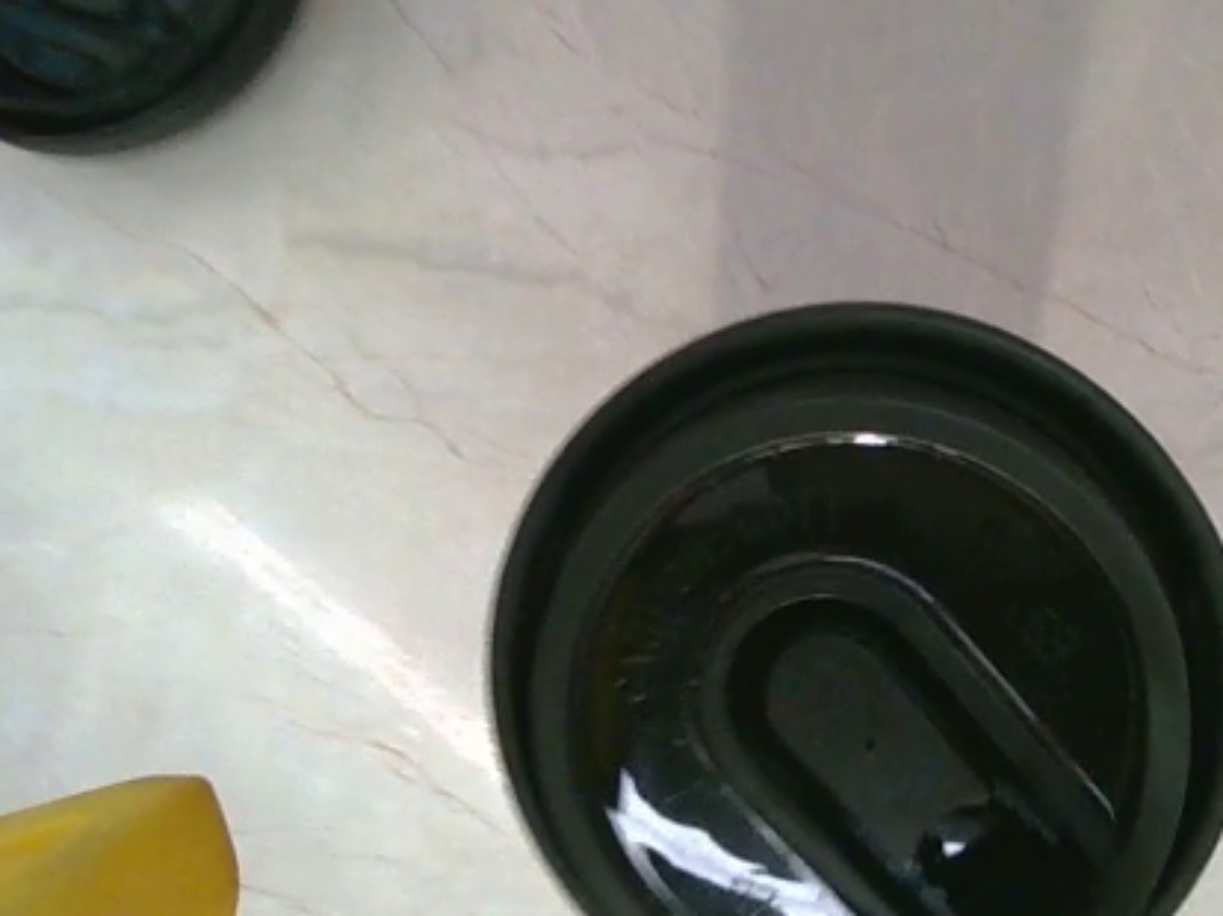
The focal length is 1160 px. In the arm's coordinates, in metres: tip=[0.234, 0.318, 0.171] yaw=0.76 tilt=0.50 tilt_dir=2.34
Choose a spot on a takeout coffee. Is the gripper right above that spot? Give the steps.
Takeout coffee: at (869, 675)
Going straight down, the gripper lands at: (810, 732)
Gap right in the image ≈ 0.007 m
Gap up in the image ≈ 0.006 m
Image right, in the arm's axes = (cos(yaw), sin(yaw)) = (cos(0.76), sin(0.76)) = (0.725, 0.689)
Image up, in the arm's axes = (-sin(yaw), cos(yaw)) = (-0.689, 0.725)
Move = gap right · image right + gap up · image up = 0.007 · (0.725, 0.689) + 0.006 · (-0.689, 0.725) = (0.001, 0.009) m
Target = tip + move = (0.234, 0.318) + (0.001, 0.009) = (0.235, 0.327) m
Length of the move = √(0.001² + 0.009²) = 0.009 m
Lined up (within 0.02 m)? 0.009 < 0.02, so yes
